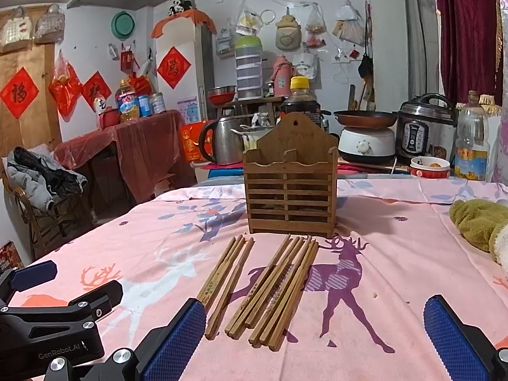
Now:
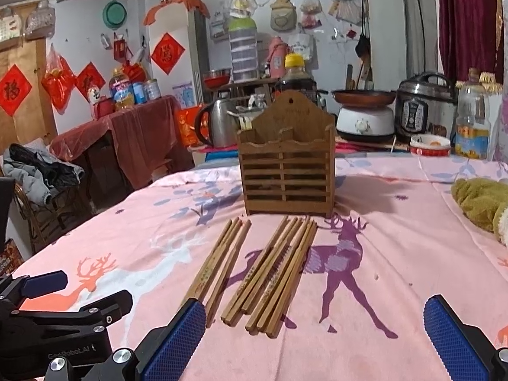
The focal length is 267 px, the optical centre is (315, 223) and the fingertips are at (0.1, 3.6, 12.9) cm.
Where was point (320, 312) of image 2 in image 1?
[321, 328]
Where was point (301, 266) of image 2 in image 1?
[303, 284]
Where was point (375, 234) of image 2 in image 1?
[375, 255]
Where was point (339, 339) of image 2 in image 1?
[339, 353]
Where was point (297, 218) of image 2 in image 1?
[299, 238]
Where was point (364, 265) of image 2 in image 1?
[364, 283]
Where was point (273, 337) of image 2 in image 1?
[275, 350]
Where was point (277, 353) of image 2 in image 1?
[279, 365]
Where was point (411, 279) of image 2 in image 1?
[409, 298]
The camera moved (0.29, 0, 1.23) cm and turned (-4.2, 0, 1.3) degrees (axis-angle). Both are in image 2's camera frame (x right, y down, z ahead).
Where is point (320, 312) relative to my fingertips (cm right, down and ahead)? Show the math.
Same point in image 1: (321, 328)
Lens distortion: small
Corrected for the turn = (321, 328) rotated by (4.2, 0, -1.3) degrees = (323, 306)
Disparity in y = 306 − 312 = -6 px, too small to triangulate
Depth ≈ 22.6 cm
Right of the camera ≈ 0.4 cm
Down from the camera ≈ 7.8 cm
From the fingertips = (right, down, depth) − fingertips = (0.4, 7.8, 22.6) − (0.1, 3.6, 12.9) = (0.3, 4.2, 9.7) cm
Between the fingers? no
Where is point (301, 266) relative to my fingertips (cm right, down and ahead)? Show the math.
Same point in image 1: (303, 284)
Lens distortion: small
Corrected for the turn = (303, 284) rotated by (4.2, 0, -1.3) degrees = (304, 264)
Disparity in x = 304 − 301 = 3 px, too small to triangulate
Depth ≈ 29.2 cm
Right of the camera = (x − centre x) × depth / focal length = (301 − 315) × 29.2 / 267 = -1.5 cm
Down from the camera = (y − centre y) × depth / focal length = (266 − 223) × 29.2 / 267 = 4.7 cm
From the fingertips = (right, down, depth) − fingertips = (-1.5, 4.7, 29.2) − (0.1, 3.6, 12.9) = (-1.6, 1.1, 16.3) cm
Between the fingers? no
